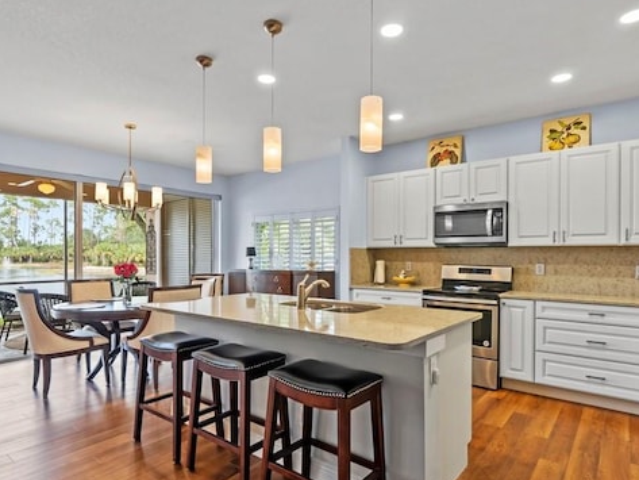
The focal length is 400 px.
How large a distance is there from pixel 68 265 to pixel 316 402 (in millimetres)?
4768

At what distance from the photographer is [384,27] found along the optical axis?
2488mm

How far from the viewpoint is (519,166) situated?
12.7 feet

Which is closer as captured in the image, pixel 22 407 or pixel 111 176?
pixel 22 407

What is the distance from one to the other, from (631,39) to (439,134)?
2105 millimetres

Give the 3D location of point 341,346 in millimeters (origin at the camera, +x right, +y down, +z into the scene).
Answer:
(116, 569, 2120)

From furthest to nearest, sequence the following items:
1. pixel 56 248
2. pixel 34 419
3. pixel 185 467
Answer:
pixel 56 248 > pixel 34 419 > pixel 185 467

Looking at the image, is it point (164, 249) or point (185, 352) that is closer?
point (185, 352)

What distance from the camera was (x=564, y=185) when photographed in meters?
3.64

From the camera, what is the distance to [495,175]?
158 inches

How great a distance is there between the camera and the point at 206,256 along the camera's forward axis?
23.0 feet

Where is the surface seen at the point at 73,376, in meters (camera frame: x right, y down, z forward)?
(-2.48, 1.38, 4.03)

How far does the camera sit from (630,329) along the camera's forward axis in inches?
122

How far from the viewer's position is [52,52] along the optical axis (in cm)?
277

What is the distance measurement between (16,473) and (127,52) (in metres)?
2.67

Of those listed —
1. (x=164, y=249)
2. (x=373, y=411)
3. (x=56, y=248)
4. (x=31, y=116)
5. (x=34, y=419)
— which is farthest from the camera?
(x=164, y=249)

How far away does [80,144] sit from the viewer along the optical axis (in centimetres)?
503

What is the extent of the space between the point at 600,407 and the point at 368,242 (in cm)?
275

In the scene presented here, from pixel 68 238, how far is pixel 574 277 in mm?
5864

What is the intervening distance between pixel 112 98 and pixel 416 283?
367 centimetres

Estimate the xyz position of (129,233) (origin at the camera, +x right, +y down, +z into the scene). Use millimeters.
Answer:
(-2824, -93, 6000)

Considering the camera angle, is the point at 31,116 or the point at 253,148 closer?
the point at 31,116

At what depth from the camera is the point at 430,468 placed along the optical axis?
1.83 m
